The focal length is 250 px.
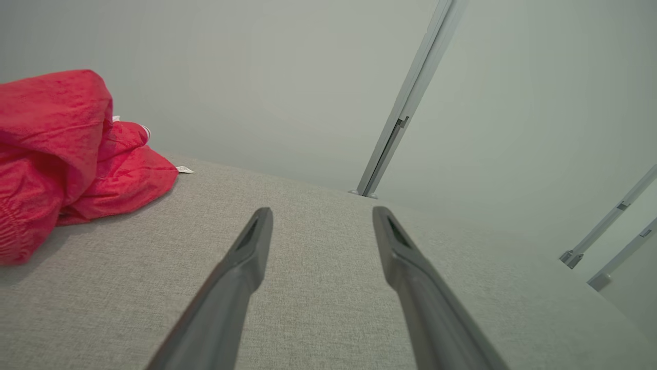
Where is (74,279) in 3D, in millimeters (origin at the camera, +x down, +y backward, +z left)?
(65, -189, 200)

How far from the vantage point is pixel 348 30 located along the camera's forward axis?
0.582 meters

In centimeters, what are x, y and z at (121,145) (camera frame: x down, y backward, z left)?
(-5.8, -27.5, 23.1)

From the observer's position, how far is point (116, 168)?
0.838 ft

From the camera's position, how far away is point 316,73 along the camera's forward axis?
24.53 inches

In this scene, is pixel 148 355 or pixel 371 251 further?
pixel 371 251

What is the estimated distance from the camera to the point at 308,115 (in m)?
0.673

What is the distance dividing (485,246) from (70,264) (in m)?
0.584

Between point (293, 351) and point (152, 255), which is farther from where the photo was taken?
point (152, 255)

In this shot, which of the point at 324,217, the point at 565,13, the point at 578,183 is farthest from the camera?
the point at 578,183

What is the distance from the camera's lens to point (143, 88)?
594 mm

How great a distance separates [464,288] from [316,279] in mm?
208

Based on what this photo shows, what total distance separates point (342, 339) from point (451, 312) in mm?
187

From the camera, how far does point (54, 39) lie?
51.7 cm

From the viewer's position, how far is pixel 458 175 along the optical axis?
0.826m

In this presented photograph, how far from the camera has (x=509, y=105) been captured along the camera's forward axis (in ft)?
2.350

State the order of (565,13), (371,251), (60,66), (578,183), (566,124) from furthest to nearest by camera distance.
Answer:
(578,183), (566,124), (565,13), (60,66), (371,251)

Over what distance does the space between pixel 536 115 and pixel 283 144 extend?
0.758 metres

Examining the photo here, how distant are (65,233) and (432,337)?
1.012ft

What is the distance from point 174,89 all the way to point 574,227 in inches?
58.88

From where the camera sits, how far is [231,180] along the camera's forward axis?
15.41 inches

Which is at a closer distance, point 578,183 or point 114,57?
point 114,57

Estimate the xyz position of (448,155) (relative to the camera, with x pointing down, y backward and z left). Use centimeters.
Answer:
(-13.0, -78.7, -37.6)
